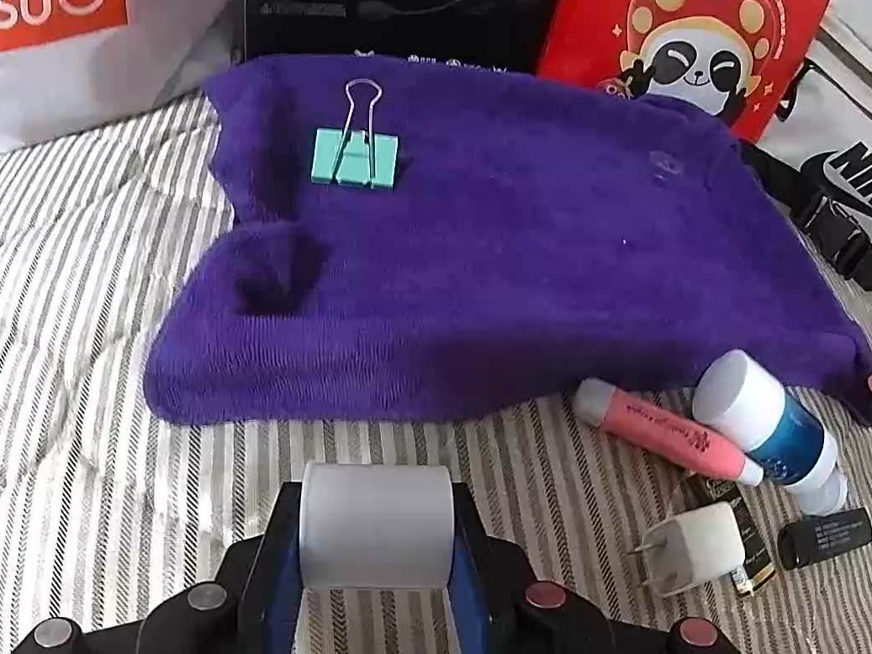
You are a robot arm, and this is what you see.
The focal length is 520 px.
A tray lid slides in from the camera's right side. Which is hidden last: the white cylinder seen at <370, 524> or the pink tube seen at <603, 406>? The white cylinder
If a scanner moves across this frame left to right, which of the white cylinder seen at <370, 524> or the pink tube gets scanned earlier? The white cylinder
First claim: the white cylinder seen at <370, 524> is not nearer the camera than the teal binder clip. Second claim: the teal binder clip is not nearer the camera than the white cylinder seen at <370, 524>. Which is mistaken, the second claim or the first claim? The first claim
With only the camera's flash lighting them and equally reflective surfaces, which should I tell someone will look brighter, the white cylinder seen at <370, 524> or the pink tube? The white cylinder
